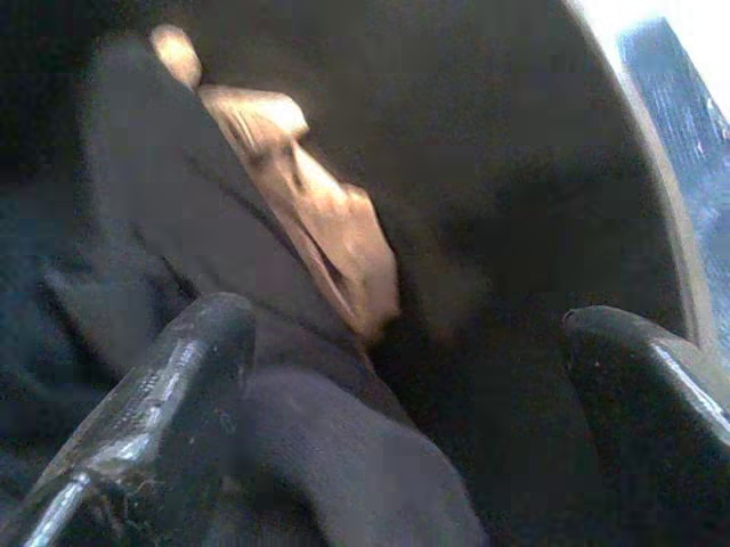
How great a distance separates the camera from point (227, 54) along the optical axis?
0.22 meters

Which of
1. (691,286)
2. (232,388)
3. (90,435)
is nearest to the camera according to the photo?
(90,435)

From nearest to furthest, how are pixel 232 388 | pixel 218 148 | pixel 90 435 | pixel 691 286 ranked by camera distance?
pixel 90 435 < pixel 232 388 < pixel 691 286 < pixel 218 148

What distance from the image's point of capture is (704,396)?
0.210 feet

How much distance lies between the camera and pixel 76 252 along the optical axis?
16.6cm

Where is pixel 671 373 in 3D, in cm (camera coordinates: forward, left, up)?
(6.9, -4.5, -1.5)

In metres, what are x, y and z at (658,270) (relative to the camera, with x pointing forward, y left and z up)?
(0.133, -0.084, 0.001)

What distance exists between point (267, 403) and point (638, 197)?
11.9 centimetres

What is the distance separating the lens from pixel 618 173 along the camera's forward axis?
5.48 inches

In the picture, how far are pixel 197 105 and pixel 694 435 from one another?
0.21 m

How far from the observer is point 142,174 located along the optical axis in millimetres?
182

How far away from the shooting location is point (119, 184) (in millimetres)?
178

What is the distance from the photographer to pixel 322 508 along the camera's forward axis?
8.6cm

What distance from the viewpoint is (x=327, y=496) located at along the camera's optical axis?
87 mm

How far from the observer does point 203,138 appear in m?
0.20

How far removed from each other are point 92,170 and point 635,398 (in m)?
0.19

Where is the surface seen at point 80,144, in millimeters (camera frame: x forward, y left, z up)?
(179, 113, 51)

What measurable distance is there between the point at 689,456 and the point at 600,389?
2.2 cm

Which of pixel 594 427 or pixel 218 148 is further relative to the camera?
pixel 218 148

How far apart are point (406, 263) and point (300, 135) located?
3.19 inches

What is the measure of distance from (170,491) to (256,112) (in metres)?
0.19

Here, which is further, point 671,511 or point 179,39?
point 179,39

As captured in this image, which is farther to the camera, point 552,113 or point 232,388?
point 552,113
